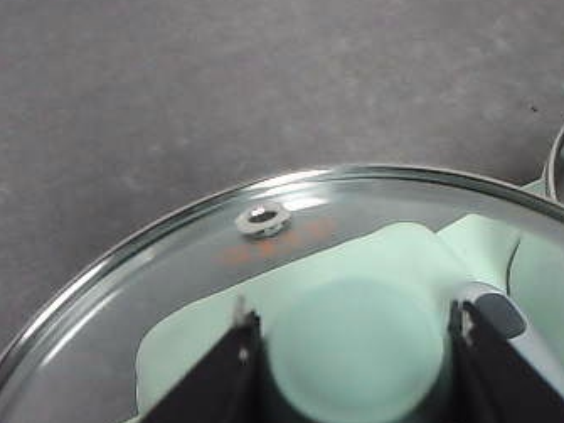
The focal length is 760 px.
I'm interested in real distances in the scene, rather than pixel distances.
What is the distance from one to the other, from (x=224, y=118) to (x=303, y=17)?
0.408ft

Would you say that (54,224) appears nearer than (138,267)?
No

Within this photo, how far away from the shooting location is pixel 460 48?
587mm

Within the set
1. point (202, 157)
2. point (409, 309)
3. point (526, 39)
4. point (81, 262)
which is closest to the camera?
point (409, 309)

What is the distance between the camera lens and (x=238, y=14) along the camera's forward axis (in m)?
0.613

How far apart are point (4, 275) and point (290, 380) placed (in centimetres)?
40.1

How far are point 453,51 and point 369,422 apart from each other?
51.7 cm

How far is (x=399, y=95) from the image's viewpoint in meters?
0.559

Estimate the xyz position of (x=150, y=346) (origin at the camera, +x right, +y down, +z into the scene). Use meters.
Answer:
(-0.028, 0.029, 0.175)

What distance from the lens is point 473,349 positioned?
0.331 feet

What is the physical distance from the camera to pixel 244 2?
0.621 meters

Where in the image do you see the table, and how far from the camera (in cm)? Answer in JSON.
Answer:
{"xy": [145, 100], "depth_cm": 55.9}

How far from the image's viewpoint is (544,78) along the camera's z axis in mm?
566

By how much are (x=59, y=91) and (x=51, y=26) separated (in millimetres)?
74

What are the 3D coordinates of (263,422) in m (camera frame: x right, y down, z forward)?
(-0.002, 0.028, 0.106)

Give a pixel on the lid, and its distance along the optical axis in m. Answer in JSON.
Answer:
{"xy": [362, 371], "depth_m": 0.111}

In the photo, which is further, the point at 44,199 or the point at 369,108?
the point at 369,108

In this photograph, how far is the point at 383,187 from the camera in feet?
0.619

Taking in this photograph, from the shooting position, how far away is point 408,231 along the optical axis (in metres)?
0.190
